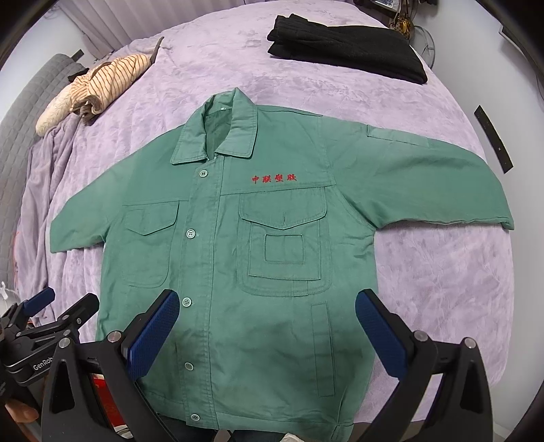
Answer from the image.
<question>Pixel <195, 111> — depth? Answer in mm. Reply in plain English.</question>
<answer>Looks like 387 millimeters.</answer>
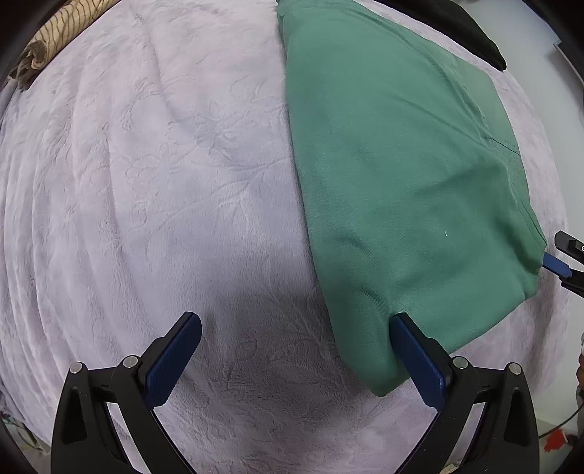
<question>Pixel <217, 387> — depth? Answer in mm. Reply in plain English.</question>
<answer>Looks like 123 millimeters.</answer>
